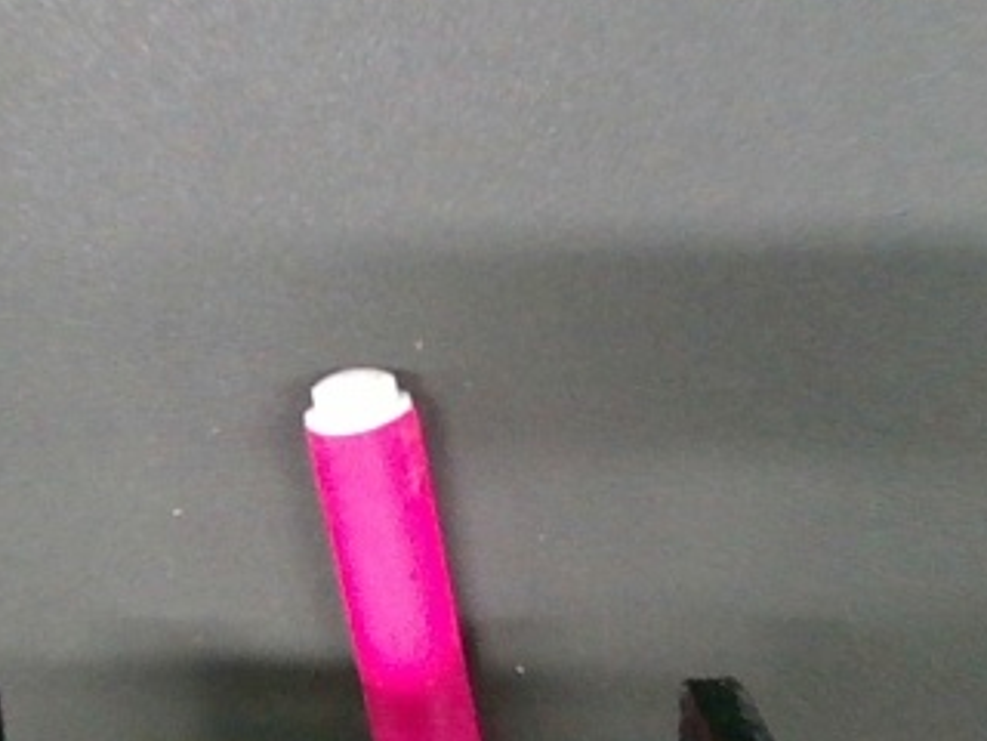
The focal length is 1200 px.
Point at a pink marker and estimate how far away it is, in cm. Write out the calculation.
Pixel: (414, 705)
Opposite edges: (367, 719), (473, 698)
Span in pixels = √((473 - 367)² + (719 - 698)²) = 108 px
Actual span ≈ 1.5 cm
Depth = focal length × actual span / span in pixels = 1200 × 1.5 / 108 = 16.7 cm
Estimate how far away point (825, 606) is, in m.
0.176
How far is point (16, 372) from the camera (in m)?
0.176
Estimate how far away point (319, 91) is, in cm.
16.5
